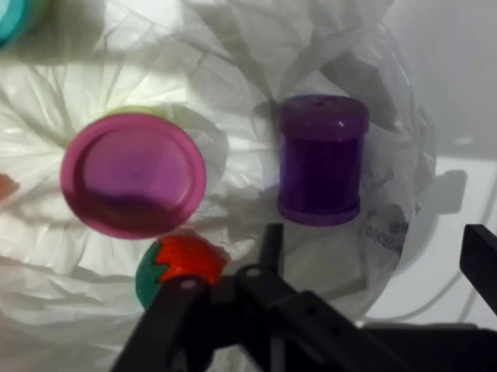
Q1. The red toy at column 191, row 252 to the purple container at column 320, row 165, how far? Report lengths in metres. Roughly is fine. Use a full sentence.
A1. Measured in 3D, the distance from the red toy at column 191, row 252 to the purple container at column 320, row 165 is 0.08 metres.

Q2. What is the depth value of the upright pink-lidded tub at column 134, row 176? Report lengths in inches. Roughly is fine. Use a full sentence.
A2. Measured from the camera, the upright pink-lidded tub at column 134, row 176 is 6 inches away.

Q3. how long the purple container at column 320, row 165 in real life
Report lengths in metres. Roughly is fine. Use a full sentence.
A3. Judging from the image, the purple container at column 320, row 165 is about 0.07 metres long.

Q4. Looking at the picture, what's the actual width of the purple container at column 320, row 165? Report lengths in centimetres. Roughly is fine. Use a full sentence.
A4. A grasp on the purple container at column 320, row 165 requires a jaw opening of about 4 centimetres.

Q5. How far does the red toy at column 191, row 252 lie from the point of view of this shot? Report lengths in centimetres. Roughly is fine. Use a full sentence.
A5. The distance from the camera to the red toy at column 191, row 252 is 20 centimetres.

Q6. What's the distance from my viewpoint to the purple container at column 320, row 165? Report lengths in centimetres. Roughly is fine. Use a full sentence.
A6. In camera coordinates, the purple container at column 320, row 165 has a depth of 19 centimetres.

